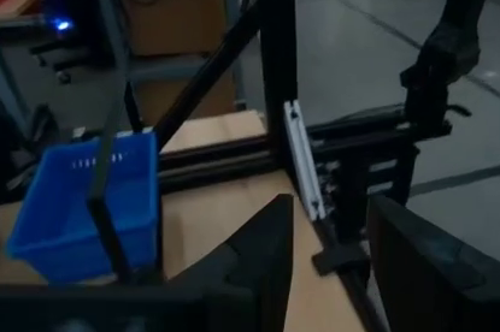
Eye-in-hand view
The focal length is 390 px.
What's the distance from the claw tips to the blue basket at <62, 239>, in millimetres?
Around 301 millimetres.
